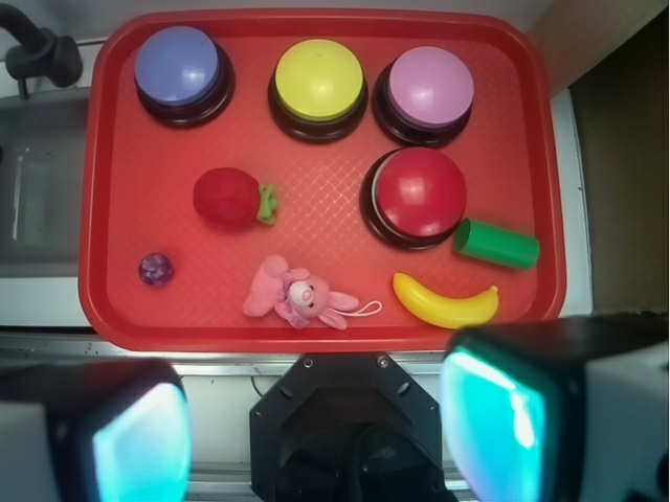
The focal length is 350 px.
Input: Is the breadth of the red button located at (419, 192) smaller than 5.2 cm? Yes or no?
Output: no
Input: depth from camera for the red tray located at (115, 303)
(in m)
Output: 0.277
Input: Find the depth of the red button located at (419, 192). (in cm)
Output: 25.4
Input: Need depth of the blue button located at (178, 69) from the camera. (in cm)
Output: 26.6
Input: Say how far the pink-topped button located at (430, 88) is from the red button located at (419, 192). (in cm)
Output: 8.7
